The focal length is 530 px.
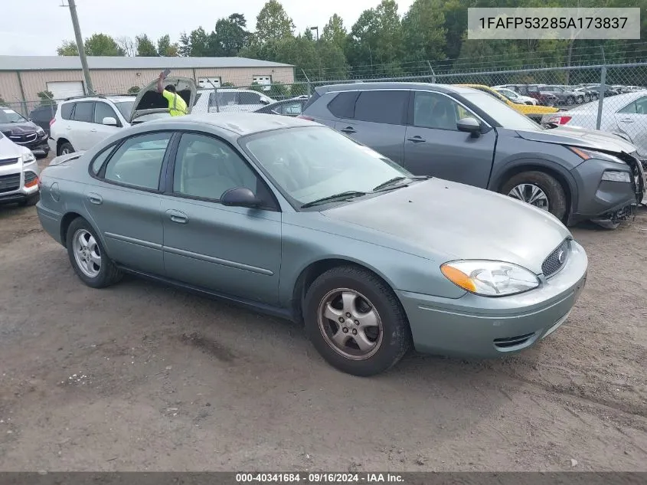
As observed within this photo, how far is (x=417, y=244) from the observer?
3.04 m

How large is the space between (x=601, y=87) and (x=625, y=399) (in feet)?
26.7

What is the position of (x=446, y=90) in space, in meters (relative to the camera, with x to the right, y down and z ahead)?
(1.58, -1.96, 6.81)

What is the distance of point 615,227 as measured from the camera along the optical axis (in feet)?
20.9

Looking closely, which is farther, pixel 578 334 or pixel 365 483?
pixel 578 334

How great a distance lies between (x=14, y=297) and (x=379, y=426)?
3812 mm

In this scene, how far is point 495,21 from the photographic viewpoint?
3931cm

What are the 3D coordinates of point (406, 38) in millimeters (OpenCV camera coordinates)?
(8637, -21272, 55250)

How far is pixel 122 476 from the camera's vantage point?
2555 millimetres

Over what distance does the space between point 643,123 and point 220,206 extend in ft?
29.2

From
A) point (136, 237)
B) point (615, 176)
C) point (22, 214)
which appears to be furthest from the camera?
point (22, 214)

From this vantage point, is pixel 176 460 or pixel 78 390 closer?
pixel 176 460

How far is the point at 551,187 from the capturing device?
6016 millimetres

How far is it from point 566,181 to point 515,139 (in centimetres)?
76

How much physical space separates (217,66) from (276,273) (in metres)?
45.9

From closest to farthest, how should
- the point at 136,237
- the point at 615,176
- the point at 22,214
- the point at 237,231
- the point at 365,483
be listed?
the point at 365,483 < the point at 237,231 < the point at 136,237 < the point at 615,176 < the point at 22,214

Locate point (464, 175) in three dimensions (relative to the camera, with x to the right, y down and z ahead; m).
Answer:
(1.73, -0.82, 6.50)

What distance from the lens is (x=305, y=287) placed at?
3.48 m

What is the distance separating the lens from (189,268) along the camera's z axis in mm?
4016

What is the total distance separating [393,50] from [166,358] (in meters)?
55.0

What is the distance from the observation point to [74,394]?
10.7 ft

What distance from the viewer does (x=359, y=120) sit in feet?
24.1

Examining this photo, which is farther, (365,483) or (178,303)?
(178,303)
